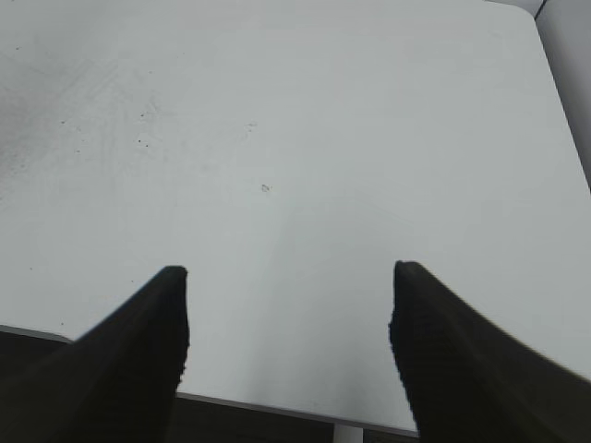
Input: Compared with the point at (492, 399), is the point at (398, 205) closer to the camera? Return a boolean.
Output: False
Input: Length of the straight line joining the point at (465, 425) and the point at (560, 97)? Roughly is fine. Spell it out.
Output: Sixty-one centimetres
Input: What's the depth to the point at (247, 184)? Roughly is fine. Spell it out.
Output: Forty-one centimetres
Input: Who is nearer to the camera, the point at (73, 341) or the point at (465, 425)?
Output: The point at (465, 425)
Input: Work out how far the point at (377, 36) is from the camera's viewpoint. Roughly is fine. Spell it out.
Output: Fifty-seven centimetres
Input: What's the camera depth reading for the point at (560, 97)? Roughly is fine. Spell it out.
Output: Fifty-eight centimetres
